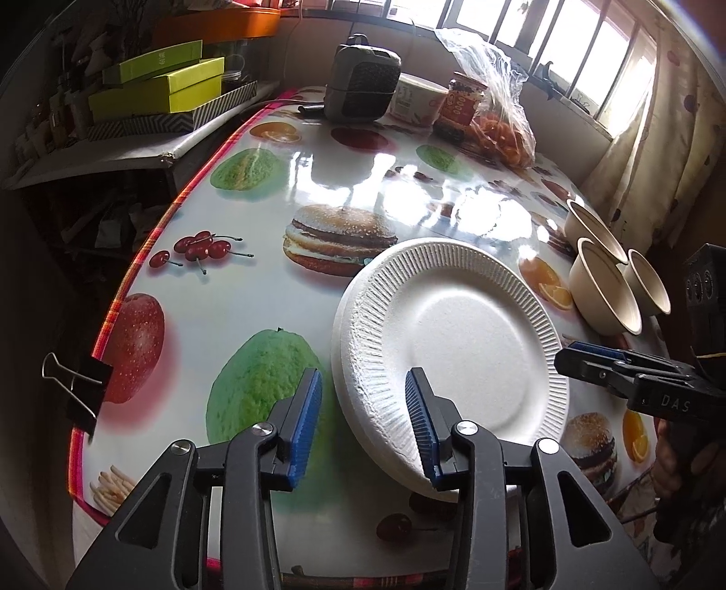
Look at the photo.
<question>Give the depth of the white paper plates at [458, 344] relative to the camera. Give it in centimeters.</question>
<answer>16.5 centimeters</answer>
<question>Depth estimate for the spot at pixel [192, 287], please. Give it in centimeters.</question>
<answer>16.7 centimeters</answer>
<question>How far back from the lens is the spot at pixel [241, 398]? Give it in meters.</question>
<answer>0.138 meters</answer>
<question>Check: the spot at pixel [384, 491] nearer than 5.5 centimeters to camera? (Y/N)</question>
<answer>N</answer>
